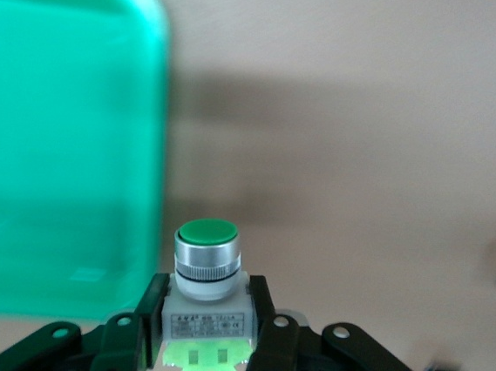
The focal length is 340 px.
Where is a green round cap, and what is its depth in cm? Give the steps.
Location: (203, 232)
Edges: (179, 232), (237, 232)
Size in pixels = 237 - 179 = 58 px
Actual size ~ 2.5 cm
Depth = focal length * actual size / size in pixels = 340 * 2.5 / 58 = 14.7 cm
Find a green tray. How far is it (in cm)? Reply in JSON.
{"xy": [57, 42], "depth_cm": 23.3}
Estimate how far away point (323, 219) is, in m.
0.286
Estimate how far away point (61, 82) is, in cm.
24.3
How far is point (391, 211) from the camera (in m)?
0.284
